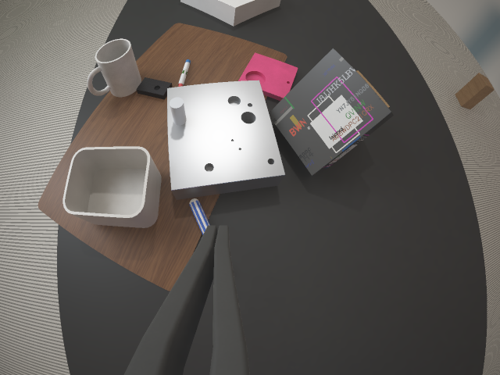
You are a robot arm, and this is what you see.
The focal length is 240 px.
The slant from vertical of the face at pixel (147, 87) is 88 deg.
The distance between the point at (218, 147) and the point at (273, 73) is 9 inches.
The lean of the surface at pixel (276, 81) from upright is 90 deg.
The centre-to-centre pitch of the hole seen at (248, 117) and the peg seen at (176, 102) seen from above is 4 inches.
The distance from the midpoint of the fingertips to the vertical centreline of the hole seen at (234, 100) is 9 inches.
